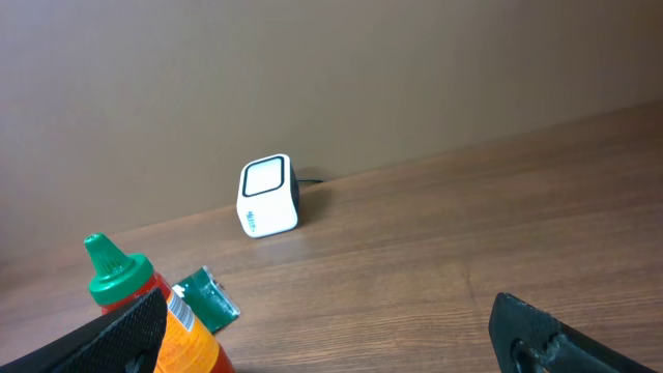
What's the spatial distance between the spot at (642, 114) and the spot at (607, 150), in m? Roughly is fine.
about 0.13 metres
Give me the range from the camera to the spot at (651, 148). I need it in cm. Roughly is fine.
about 43 centimetres
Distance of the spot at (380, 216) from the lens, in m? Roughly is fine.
about 0.48 metres
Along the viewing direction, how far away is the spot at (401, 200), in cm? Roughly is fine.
about 50 centimetres
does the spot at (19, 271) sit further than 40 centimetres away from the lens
yep
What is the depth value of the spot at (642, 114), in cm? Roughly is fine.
about 51 centimetres
